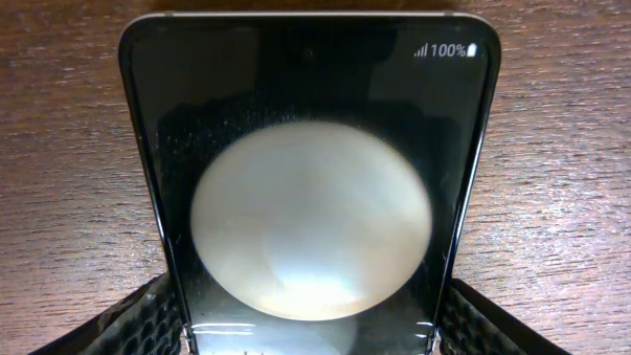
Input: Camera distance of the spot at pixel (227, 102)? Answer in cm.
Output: 6.7 cm
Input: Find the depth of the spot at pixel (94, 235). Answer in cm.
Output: 9.0 cm
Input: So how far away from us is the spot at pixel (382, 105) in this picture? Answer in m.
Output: 0.067 m
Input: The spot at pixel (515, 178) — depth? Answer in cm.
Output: 8.3 cm
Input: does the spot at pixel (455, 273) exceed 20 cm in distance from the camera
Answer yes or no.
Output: No
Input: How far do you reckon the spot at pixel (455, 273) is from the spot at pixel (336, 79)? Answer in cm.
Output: 6.7 cm
